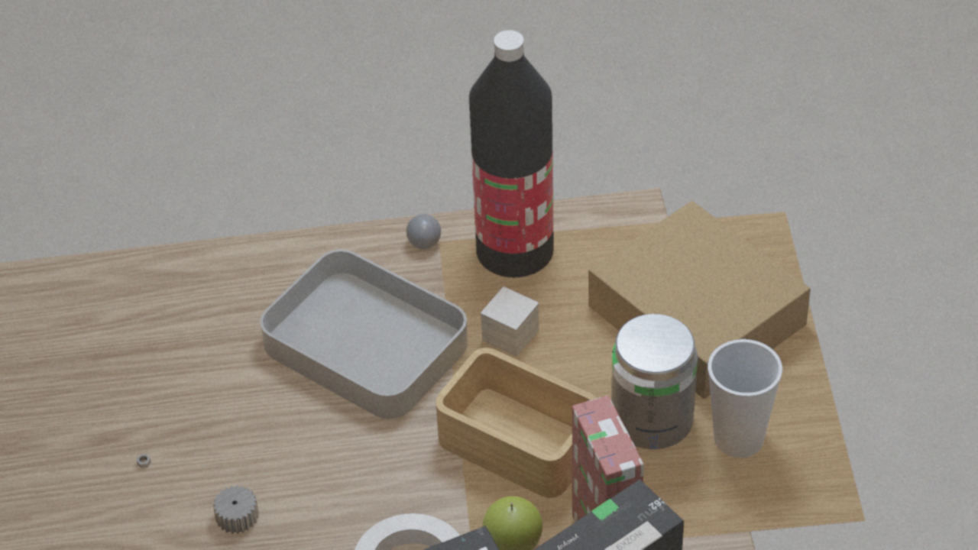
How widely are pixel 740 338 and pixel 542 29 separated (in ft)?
5.295

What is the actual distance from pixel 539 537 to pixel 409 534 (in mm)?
132

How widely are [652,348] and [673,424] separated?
9.1 cm

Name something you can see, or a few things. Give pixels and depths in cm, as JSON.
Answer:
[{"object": "ball", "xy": [423, 231], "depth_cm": 246.3}, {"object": "jar", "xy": [655, 380], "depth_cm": 220.4}]

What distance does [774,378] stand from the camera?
222.9cm

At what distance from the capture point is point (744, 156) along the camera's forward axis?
3607 mm

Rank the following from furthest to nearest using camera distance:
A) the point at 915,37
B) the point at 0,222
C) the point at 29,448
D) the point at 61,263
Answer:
the point at 915,37
the point at 0,222
the point at 61,263
the point at 29,448

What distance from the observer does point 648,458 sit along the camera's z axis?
2279mm

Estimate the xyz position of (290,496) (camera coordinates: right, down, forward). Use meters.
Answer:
(-0.203, 0.227, 2.259)

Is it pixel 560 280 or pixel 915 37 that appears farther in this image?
pixel 915 37

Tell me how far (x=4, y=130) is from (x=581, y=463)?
185.9 centimetres

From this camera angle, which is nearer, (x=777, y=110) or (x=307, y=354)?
(x=307, y=354)

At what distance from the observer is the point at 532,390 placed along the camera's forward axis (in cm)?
230.3

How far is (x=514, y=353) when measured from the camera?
7.795 feet

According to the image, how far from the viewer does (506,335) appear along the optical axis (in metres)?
2.363

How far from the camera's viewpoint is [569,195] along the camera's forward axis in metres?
3.557

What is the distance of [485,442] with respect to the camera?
7.355 ft

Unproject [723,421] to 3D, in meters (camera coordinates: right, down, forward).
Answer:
(0.237, 0.148, 2.236)
